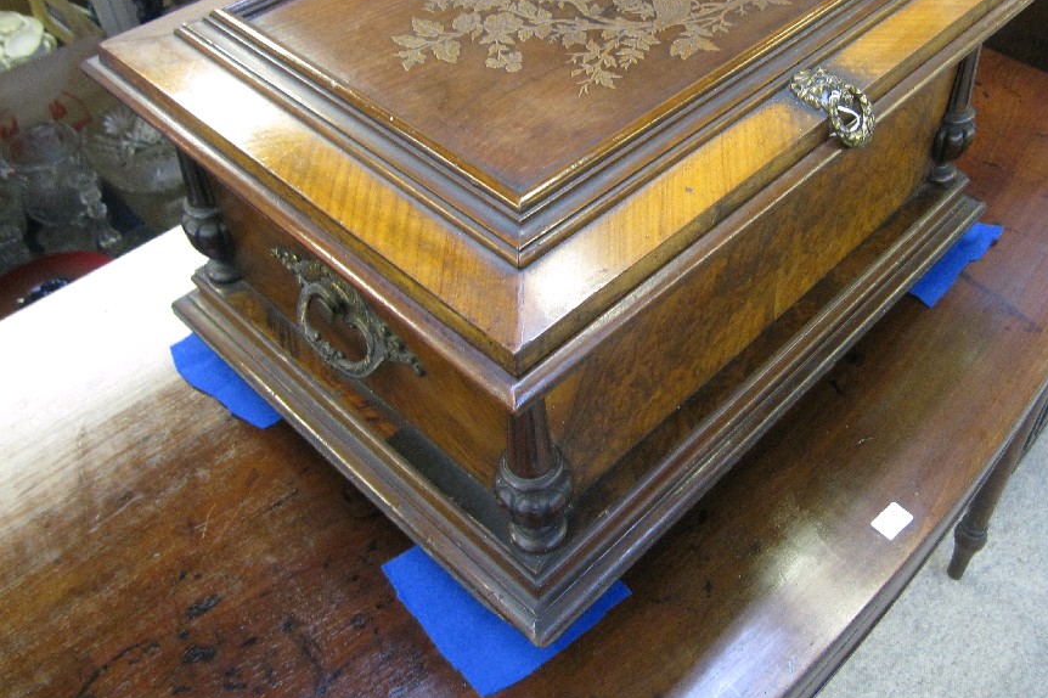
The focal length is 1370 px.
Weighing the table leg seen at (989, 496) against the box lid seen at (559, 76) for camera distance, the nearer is the box lid.
